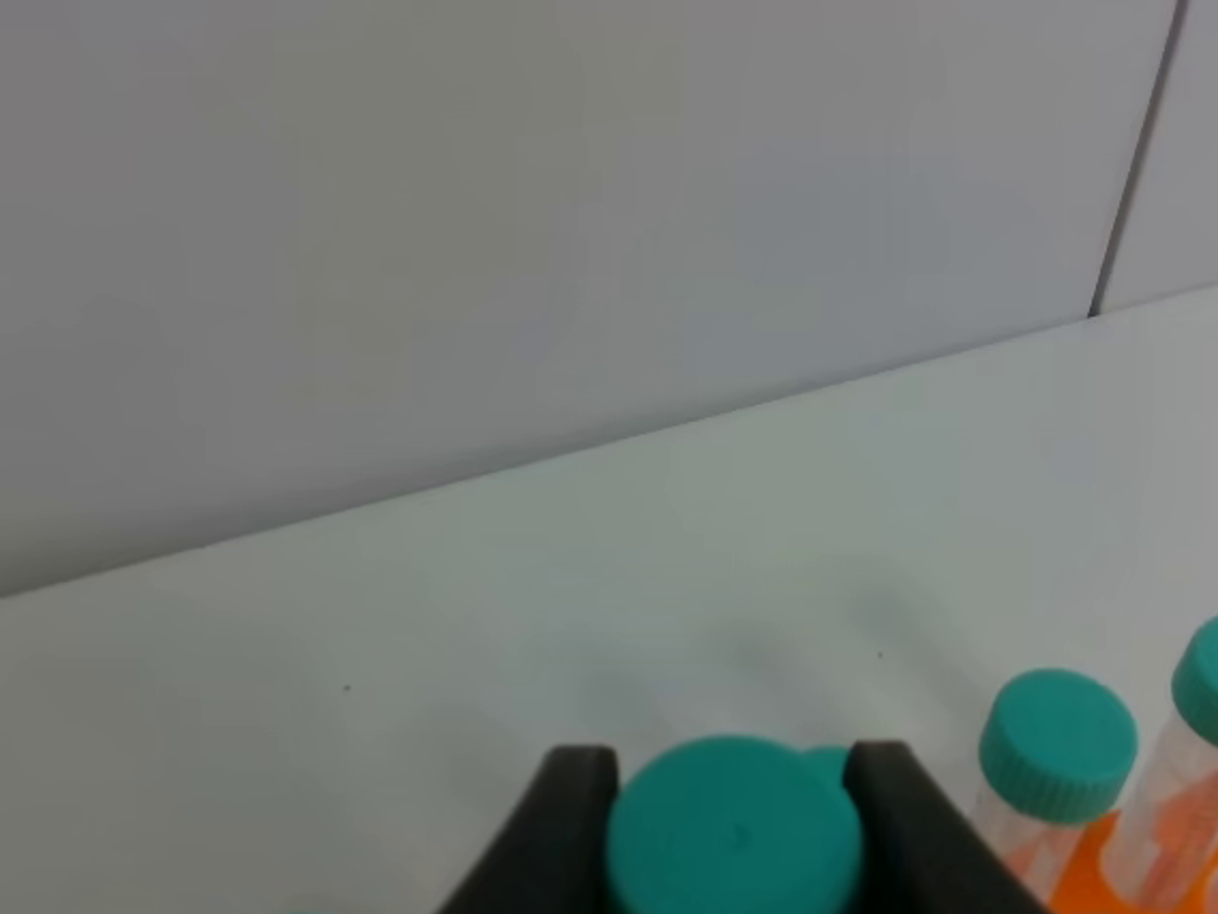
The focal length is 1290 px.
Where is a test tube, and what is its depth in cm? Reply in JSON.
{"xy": [735, 865], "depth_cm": 9.8}
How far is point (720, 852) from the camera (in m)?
0.099
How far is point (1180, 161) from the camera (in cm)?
44.2
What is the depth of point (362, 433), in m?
0.380
